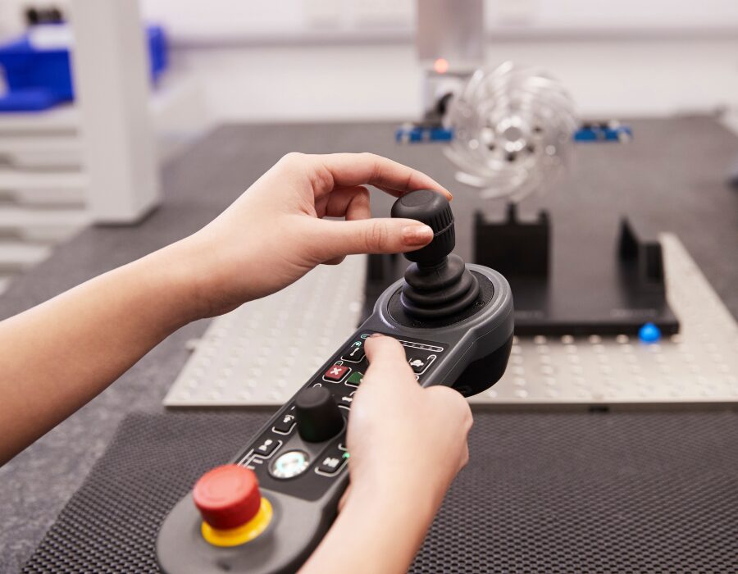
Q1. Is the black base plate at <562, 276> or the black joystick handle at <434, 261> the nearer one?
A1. the black joystick handle

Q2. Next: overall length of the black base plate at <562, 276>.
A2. 256 millimetres

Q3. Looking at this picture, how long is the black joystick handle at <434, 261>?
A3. 77 millimetres

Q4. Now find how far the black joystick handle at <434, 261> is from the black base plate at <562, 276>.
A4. 352 millimetres

